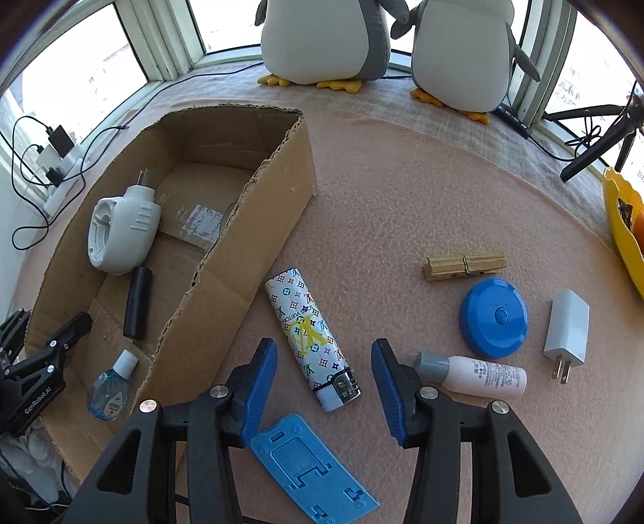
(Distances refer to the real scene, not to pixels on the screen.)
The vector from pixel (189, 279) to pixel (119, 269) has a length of 5.8 centimeters.
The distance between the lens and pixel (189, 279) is 15.2 centimeters.
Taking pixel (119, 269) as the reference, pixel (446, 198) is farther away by 3.4 centimeters.
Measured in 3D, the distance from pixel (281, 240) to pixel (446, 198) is 12.8 centimeters.
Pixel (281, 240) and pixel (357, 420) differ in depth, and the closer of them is pixel (357, 420).
